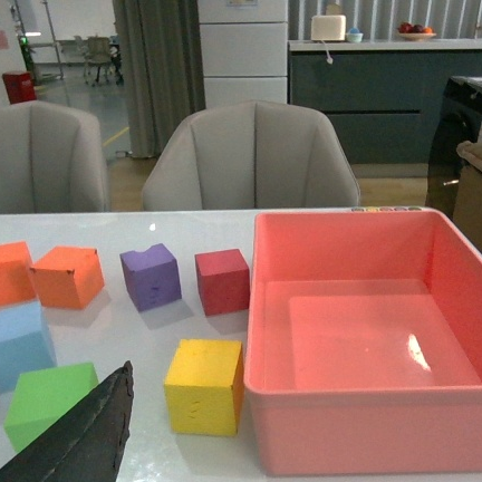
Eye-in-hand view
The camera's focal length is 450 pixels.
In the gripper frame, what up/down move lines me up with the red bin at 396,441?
down by 213 mm
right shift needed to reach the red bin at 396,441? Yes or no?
yes
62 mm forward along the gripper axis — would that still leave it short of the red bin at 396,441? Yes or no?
yes
